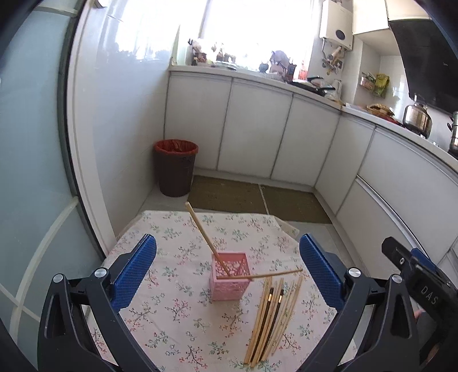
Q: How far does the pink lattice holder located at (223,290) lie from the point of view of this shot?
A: 30.9 centimeters
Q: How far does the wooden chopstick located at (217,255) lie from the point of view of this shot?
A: 33.7 centimeters
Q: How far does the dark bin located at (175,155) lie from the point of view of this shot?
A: 88.8 centimeters
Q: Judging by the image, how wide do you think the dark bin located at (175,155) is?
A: 20.7 centimeters
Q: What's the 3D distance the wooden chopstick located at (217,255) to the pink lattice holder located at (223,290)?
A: 7.4 centimeters
